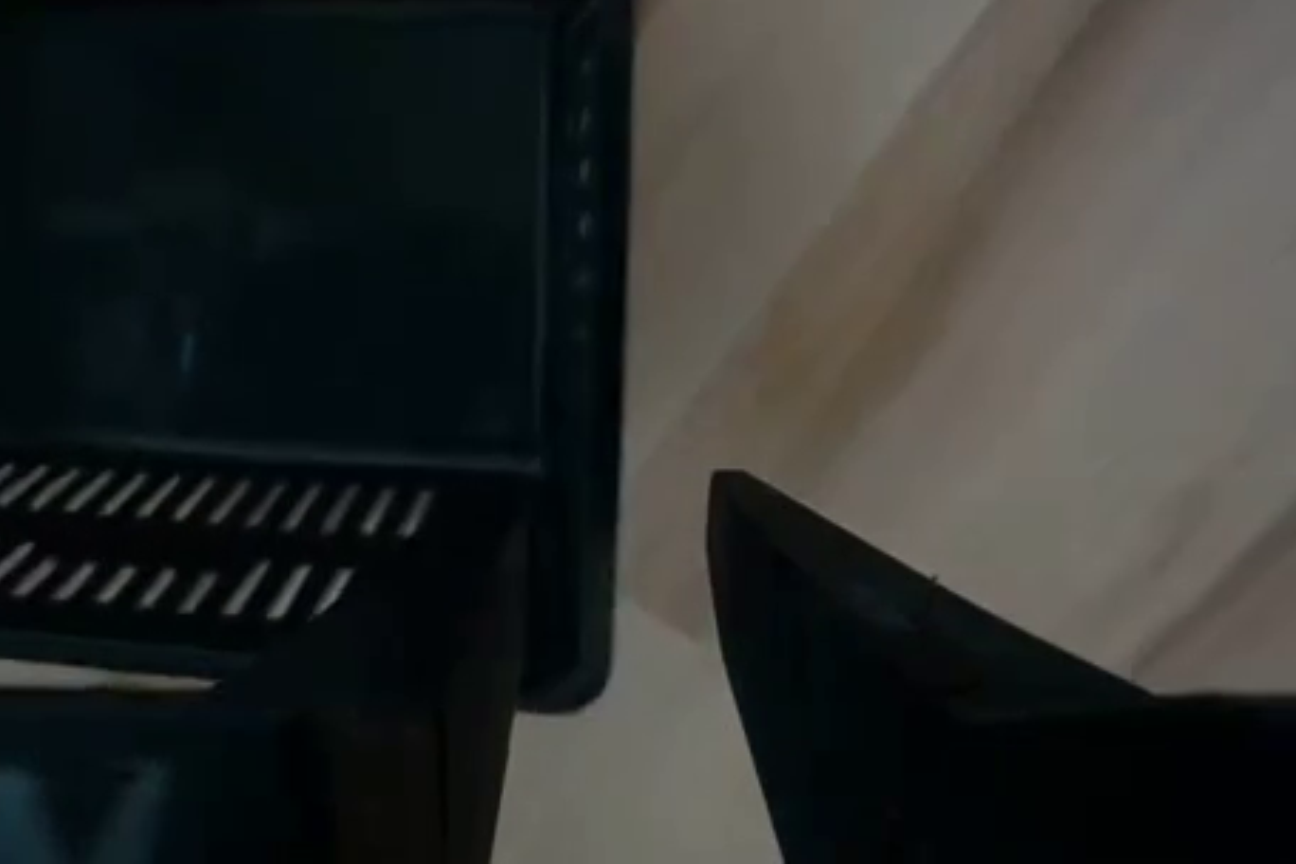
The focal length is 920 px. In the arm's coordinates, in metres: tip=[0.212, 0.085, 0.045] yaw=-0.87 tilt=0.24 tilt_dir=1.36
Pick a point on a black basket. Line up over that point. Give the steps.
Black basket: pixel (132, 126)
Spot straight below the gripper: (653, 408)
Offset right in the picture ~ -0.097 m
Offset up in the picture ~ 0.053 m
Picture right, in the arm's axes = (cos(yaw), sin(yaw)) = (cos(-0.87), sin(-0.87)) = (0.645, -0.764)
Picture up, in the arm's axes = (-sin(yaw), cos(yaw)) = (0.764, 0.645)
Move = offset right * picture right + offset up * picture up = -0.097 * (0.645, -0.764) + 0.053 * (0.764, 0.645) = (-0.022, 0.108) m
Goal = tip + move = (0.212, 0.085) + (-0.022, 0.108) = (0.190, 0.193) m
Distance to move = sqrt((-0.022)**2 + 0.108**2) = 0.110 m
Lined up before the move (within 0.02 m)? 0.110 >= 0.02, so no
